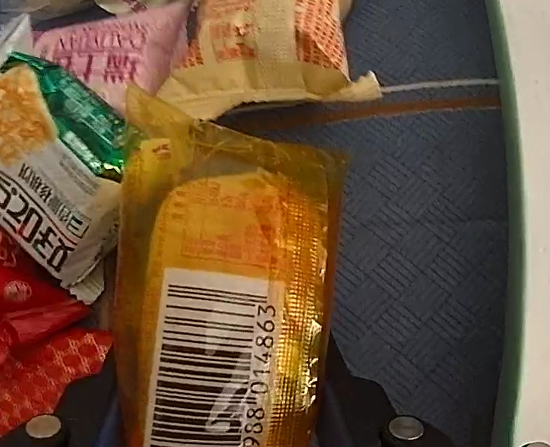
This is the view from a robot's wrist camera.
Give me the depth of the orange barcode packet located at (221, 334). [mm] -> 88mm
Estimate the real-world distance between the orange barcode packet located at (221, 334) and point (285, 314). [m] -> 0.014m
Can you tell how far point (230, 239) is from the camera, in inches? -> 3.6in
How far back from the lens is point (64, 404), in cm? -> 8.1cm
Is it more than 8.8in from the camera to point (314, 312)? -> no
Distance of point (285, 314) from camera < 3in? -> no
